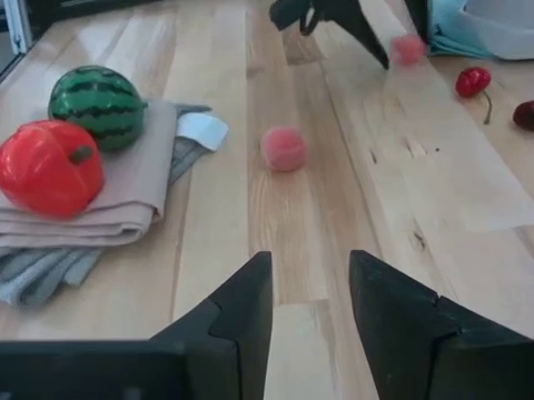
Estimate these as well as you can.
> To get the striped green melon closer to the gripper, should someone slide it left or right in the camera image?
right
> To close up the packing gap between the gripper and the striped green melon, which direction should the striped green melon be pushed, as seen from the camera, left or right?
right
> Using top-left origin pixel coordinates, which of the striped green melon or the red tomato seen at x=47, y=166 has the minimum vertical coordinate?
the striped green melon
